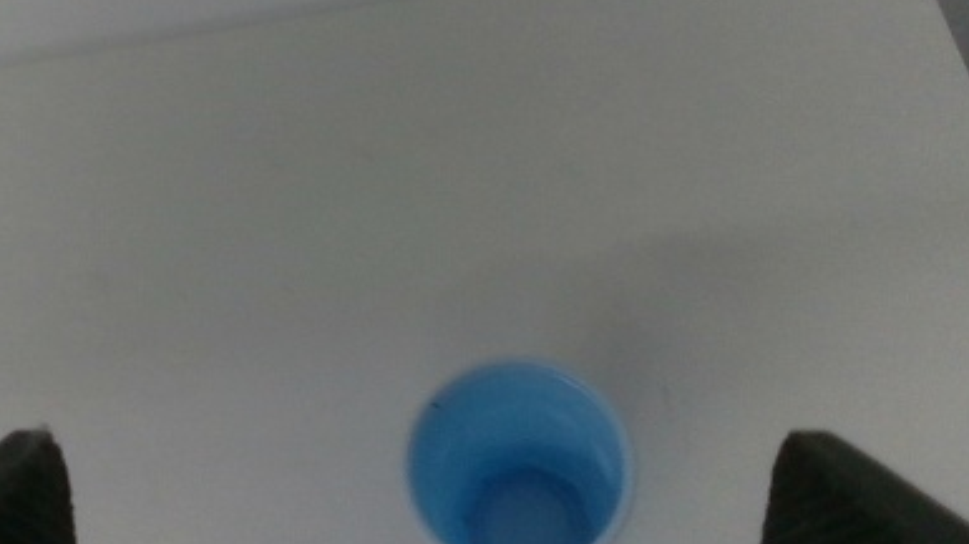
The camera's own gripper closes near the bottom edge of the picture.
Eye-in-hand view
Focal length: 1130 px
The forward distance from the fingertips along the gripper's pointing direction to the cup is 0.266 metres.
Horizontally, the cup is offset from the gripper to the right.
